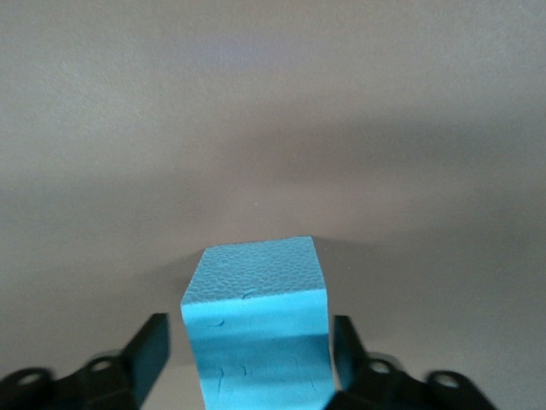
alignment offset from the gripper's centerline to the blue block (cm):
right: 0.3, up: 2.6
